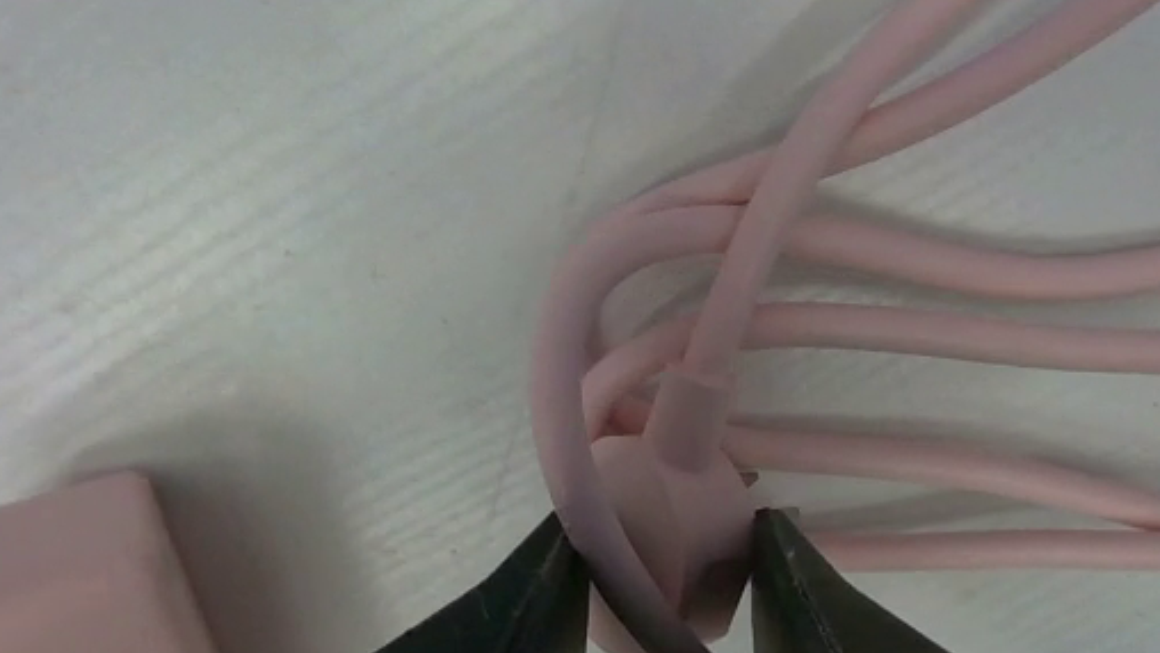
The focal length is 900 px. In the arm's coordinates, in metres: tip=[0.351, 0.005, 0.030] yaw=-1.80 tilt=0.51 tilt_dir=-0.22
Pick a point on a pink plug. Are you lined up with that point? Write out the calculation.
Pink plug: at (665, 512)
Where the gripper would land: (671, 475)
Gap right in the picture ≈ -0.001 m
Gap up in the picture ≈ 0.007 m (as if seen from straight overhead; perspective puts the point's pixel below the landing spot)
Picture right, in the arm's axes = (cos(yaw), sin(yaw)) = (cos(-1.80), sin(-1.80)) = (-0.227, -0.974)
Picture up, in the arm's axes = (-sin(yaw), cos(yaw)) = (0.974, -0.227)
Move = gap right × picture right + gap up × picture up = -0.001 × (-0.227, -0.974) + 0.007 × (0.974, -0.227) = (0.007, -0.001) m
Target = tip + move = (0.351, 0.005) + (0.007, -0.001) = (0.358, 0.004) m
Distance to move = √(0.007² + (-0.001)²) = 0.007 m
Lined up (within 0.02 m)? 0.007 < 0.02, so yes
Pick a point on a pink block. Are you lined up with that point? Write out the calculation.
Pink block: at (55, 569)
Where the gripper would land: (671, 475)
Gap right in the picture ≈ -0.102 m
Gap up in the picture ≈ -0.004 m
Picture right, in the arm's axes = (cos(yaw), sin(yaw)) = (cos(-1.80), sin(-1.80)) = (-0.227, -0.974)
Picture up, in the arm's axes = (-sin(yaw), cos(yaw)) = (0.974, -0.227)
Move = gap right × picture right + gap up × picture up = -0.102 × (-0.227, -0.974) + (-0.004) × (0.974, -0.227) = (0.019, 0.100) m
Target = tip + move = (0.351, 0.005) + (0.019, 0.100) = (0.370, 0.105) m
Distance to move = √(0.019² + 0.100²) = 0.102 m
Lined up (within 0.02 m)? 0.102 ≥ 0.02, so no
